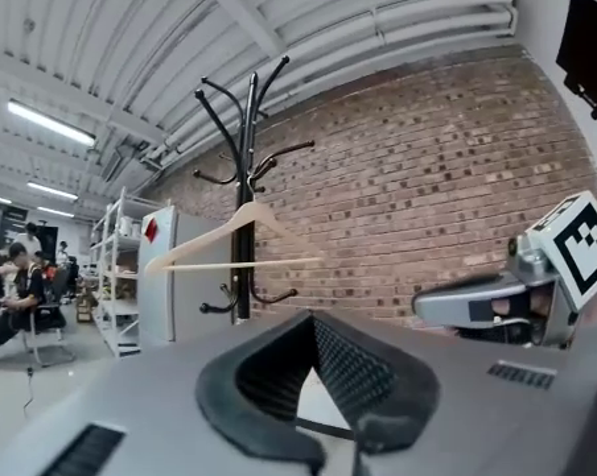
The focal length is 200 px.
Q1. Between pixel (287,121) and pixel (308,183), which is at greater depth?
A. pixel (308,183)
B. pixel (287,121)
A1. B

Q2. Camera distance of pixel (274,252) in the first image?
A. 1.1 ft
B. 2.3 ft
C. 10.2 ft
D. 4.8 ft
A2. D

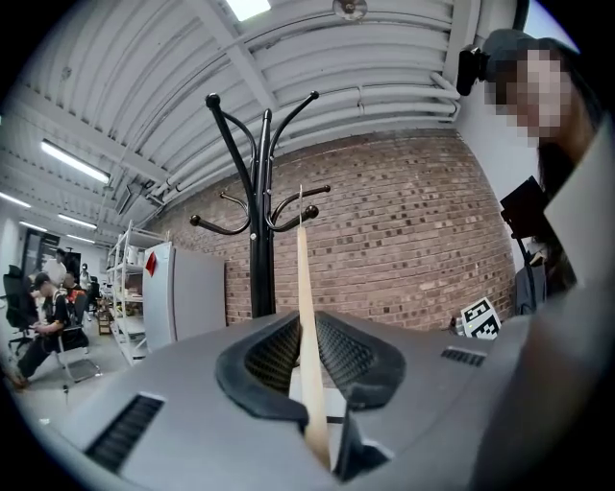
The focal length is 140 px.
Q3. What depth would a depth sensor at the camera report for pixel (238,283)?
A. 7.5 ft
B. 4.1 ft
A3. B

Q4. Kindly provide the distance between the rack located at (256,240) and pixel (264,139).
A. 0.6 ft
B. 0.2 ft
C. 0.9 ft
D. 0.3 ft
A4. C

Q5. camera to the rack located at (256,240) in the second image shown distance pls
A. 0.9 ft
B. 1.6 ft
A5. A

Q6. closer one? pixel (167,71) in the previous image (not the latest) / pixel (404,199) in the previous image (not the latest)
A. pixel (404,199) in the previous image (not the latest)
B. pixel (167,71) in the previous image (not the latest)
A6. A

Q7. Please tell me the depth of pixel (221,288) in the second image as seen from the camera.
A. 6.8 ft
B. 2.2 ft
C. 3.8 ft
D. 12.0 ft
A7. C

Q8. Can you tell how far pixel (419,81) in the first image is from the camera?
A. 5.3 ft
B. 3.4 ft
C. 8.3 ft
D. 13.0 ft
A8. B

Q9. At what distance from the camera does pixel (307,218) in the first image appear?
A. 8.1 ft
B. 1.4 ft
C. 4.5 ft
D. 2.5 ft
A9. C

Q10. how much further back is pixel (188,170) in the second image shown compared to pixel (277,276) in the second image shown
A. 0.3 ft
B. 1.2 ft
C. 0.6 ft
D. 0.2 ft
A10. C

